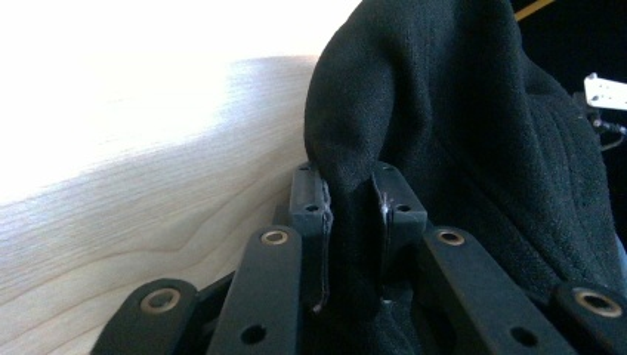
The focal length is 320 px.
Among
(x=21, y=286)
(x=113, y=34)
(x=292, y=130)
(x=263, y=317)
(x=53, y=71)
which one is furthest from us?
(x=292, y=130)

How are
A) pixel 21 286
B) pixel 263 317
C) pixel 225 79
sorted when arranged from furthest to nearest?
pixel 225 79 → pixel 21 286 → pixel 263 317

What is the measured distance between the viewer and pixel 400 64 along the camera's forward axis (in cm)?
11.0

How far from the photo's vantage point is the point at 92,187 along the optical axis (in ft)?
0.47

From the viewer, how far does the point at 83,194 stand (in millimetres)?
141

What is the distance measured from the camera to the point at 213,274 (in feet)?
0.55

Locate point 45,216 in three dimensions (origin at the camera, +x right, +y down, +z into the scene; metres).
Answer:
(-0.111, 0.016, 0.131)

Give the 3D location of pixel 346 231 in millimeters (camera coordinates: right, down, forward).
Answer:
(9, 15, 91)

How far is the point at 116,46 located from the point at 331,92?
131mm

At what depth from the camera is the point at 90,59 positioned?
0.511ft

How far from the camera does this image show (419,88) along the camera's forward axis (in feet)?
0.38

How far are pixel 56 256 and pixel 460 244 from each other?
0.15m

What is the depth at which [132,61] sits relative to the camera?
168 mm

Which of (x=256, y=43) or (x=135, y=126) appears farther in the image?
(x=256, y=43)

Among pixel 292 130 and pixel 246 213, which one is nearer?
pixel 246 213

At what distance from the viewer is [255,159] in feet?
0.66

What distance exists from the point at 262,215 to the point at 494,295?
0.15 metres

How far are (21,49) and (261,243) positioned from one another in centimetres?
15.2

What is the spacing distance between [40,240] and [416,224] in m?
0.14

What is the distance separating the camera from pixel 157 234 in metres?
0.15

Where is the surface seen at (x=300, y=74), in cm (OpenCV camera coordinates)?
(-1.0, -7.8, 24.3)

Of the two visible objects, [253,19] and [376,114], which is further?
[253,19]

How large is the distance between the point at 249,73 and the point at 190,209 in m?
0.10
